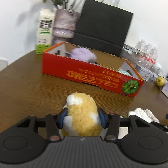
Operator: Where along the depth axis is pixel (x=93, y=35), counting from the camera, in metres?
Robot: Estimated at 0.428 m.
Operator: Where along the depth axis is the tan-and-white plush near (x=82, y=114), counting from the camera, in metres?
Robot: Estimated at 0.113 m.
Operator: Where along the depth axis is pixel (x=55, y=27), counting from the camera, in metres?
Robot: Estimated at 0.393 m.
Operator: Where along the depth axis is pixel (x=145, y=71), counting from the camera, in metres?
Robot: Estimated at 0.475 m.
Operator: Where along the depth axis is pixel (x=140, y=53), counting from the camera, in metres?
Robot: Estimated at 0.405 m.
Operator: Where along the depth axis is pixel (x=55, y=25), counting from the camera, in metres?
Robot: Estimated at 0.388 m.
